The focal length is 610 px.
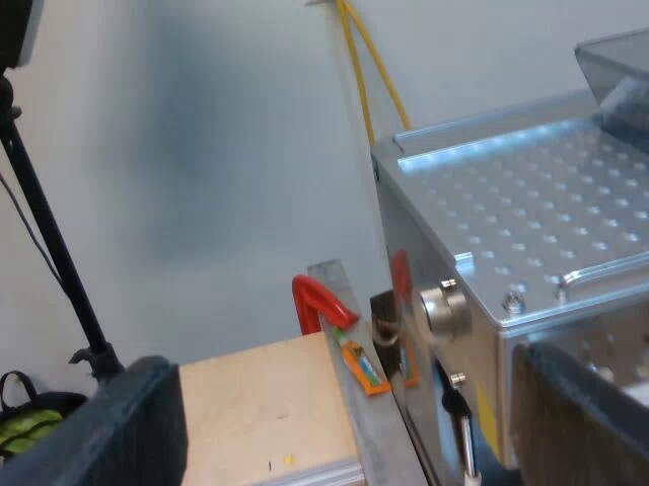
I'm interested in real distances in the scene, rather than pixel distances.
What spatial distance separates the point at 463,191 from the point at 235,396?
0.447m

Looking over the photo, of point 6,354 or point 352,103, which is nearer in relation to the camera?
point 352,103

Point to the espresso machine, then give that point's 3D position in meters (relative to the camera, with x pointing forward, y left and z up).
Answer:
(527, 213), at (0.367, -0.116, 0.027)

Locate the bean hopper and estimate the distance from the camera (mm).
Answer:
(621, 62), 402 mm

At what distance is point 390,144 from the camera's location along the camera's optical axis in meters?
0.486

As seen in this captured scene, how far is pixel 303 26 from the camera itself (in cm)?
111.0

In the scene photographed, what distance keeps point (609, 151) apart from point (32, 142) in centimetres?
104.8

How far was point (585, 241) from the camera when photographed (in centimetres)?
32.8

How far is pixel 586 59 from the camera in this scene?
1.396 ft

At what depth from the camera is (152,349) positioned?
4.599 feet

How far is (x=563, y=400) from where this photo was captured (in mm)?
98

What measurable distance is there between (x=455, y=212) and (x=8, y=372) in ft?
4.342

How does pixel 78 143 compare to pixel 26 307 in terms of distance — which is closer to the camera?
pixel 78 143

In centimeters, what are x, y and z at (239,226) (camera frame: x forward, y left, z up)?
(128.2, 19.4, 6.8)

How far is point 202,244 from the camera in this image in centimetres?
129.0

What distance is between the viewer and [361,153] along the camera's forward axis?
1.240 metres

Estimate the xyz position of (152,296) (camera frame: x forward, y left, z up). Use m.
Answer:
(1.334, 0.389, -0.081)

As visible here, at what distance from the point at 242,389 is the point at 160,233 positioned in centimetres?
61.0

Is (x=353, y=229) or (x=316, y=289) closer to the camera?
(x=316, y=289)
